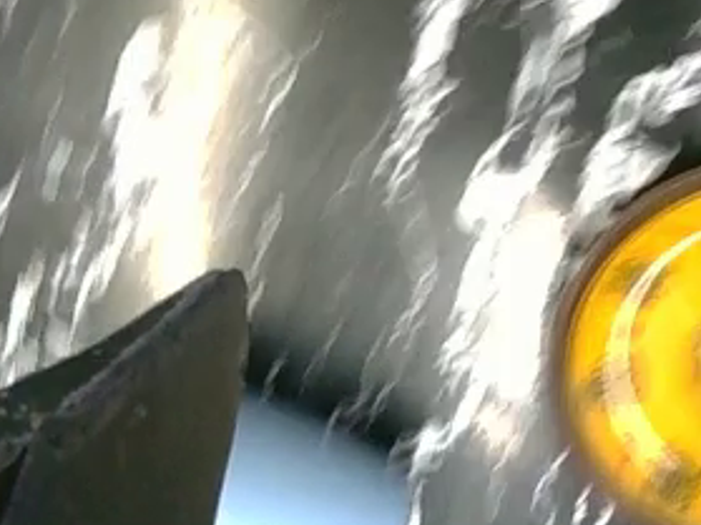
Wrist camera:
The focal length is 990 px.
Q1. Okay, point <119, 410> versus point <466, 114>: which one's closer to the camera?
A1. point <119, 410>

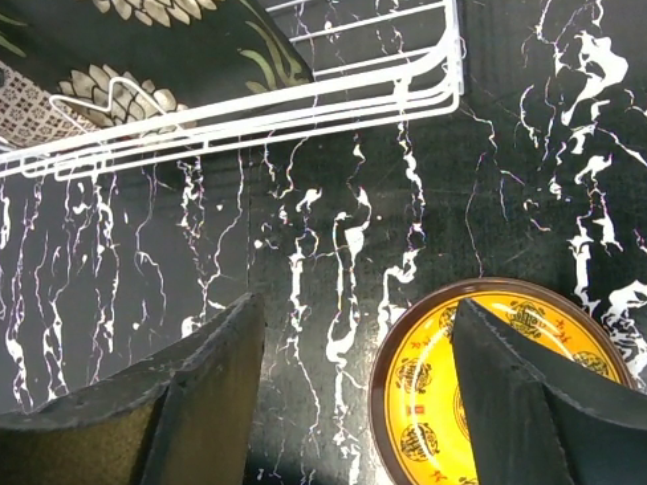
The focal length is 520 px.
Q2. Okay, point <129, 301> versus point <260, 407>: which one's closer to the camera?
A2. point <260, 407>

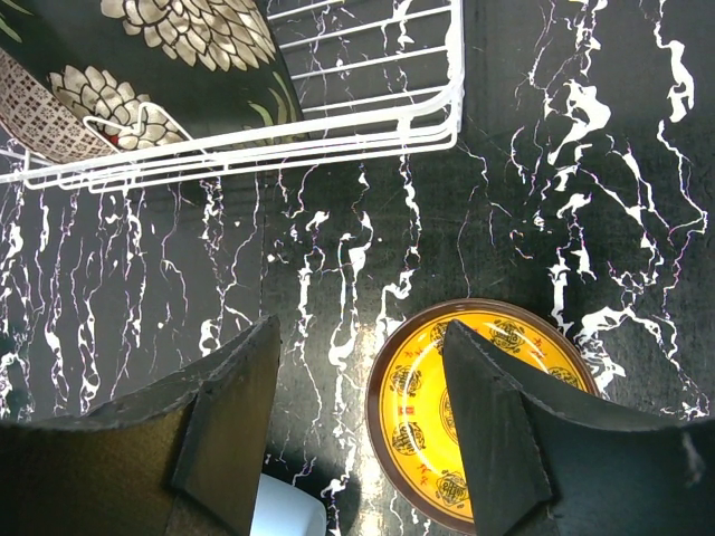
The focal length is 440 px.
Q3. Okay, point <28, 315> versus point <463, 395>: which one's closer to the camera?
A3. point <463, 395>

